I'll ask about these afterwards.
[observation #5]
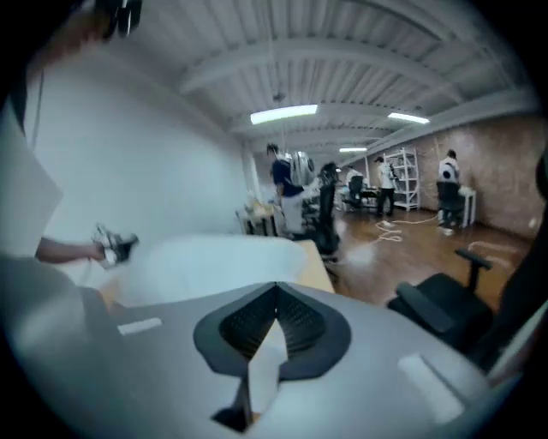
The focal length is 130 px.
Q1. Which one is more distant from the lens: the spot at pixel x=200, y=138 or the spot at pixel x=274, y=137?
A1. spot at pixel x=274, y=137

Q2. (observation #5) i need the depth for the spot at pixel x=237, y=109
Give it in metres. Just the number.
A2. 2.25

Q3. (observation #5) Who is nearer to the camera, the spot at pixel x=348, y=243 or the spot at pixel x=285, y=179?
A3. spot at pixel x=285, y=179

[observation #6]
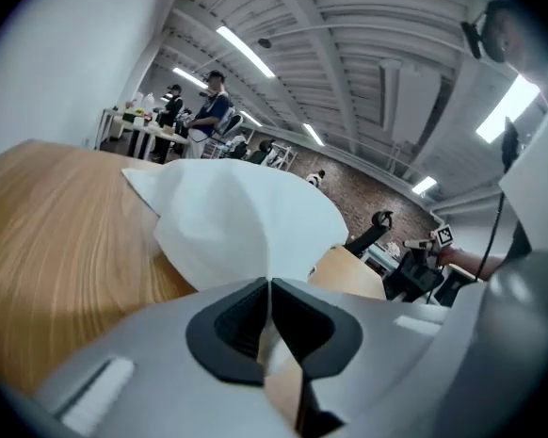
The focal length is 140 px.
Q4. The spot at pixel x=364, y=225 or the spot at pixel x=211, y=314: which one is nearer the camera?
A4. spot at pixel x=211, y=314

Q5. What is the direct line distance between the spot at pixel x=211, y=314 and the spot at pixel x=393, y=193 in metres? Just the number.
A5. 5.16

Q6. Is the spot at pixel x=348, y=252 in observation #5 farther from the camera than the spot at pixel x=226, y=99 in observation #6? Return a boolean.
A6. True

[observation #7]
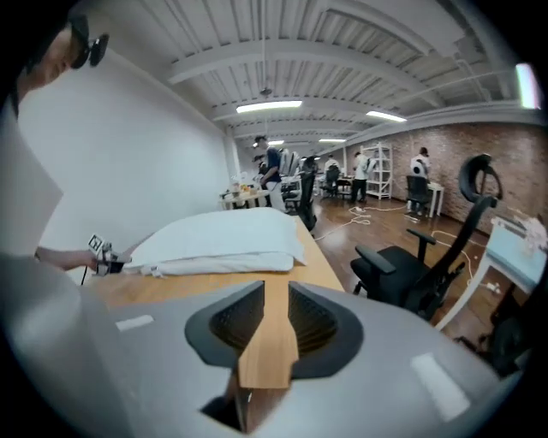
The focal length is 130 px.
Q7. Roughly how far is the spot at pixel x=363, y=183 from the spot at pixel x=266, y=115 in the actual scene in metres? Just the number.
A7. 3.54

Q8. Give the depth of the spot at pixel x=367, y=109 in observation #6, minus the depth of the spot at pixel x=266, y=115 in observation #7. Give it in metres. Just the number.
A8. -1.28

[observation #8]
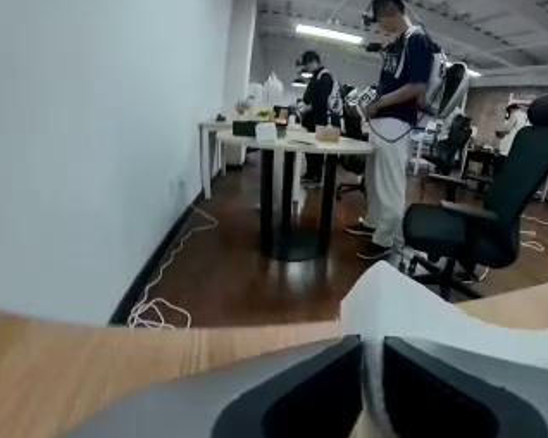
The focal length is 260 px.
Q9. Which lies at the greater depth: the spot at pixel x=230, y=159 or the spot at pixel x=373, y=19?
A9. spot at pixel x=230, y=159

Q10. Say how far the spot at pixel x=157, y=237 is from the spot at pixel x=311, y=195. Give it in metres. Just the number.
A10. 1.66

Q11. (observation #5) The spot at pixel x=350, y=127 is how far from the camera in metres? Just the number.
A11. 3.53

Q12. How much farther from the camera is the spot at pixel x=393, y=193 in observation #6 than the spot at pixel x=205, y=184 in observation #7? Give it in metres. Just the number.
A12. 1.15

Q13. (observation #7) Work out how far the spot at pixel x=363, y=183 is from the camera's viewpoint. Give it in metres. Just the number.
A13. 3.27

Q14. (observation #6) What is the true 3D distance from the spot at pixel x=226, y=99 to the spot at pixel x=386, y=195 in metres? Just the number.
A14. 4.75

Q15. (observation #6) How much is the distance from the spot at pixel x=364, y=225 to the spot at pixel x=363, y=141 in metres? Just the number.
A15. 2.53

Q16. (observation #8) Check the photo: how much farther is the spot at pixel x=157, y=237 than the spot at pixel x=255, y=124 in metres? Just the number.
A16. 0.28

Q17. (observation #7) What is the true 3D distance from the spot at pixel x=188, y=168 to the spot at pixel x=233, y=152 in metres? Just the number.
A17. 2.45

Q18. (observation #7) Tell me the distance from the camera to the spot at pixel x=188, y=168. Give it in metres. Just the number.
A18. 1.86

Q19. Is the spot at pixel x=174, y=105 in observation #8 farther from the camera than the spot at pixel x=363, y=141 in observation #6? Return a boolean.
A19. False

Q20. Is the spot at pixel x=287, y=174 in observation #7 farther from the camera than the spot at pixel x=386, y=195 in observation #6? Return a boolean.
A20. False

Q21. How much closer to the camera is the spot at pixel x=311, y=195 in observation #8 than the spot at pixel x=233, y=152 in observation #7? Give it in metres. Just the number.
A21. 1.06

